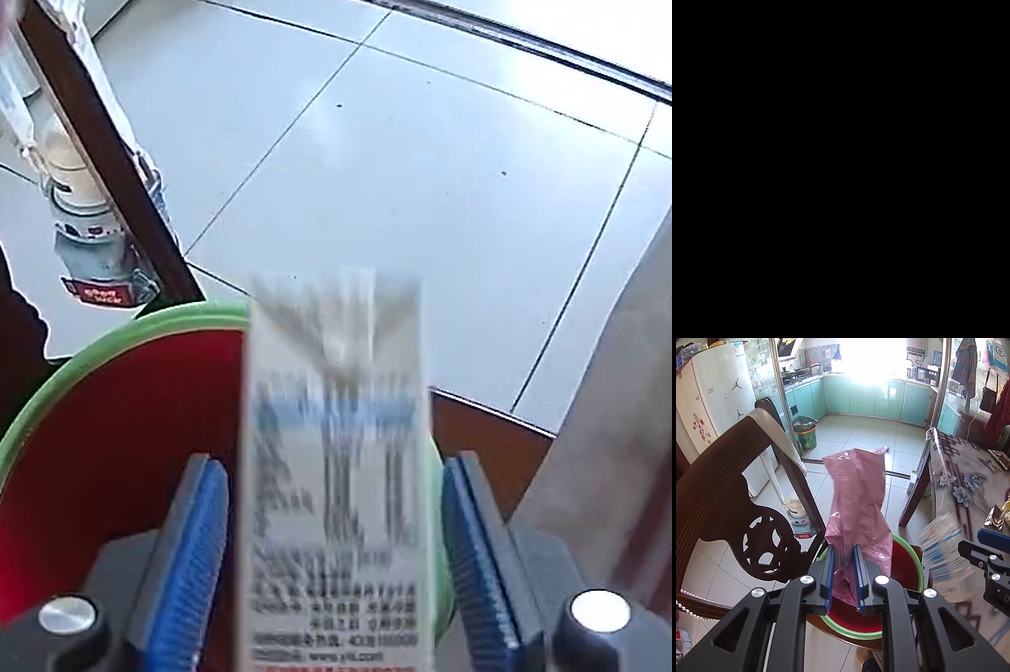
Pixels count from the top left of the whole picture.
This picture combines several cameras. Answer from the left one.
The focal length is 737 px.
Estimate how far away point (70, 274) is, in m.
0.592
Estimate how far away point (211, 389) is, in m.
0.423
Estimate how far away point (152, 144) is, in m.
1.366
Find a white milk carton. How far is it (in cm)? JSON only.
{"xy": [341, 616], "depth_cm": 8.9}
